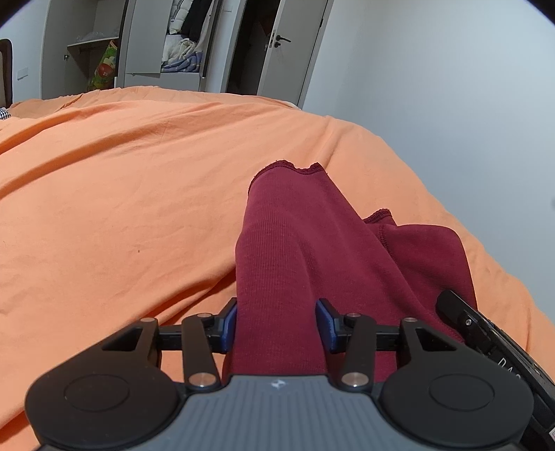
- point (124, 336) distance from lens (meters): 0.076
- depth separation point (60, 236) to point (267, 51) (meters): 1.538
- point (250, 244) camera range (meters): 0.150
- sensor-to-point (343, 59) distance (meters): 2.294
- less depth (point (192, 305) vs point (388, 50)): point (192, 305)
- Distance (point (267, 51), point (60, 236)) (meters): 2.077
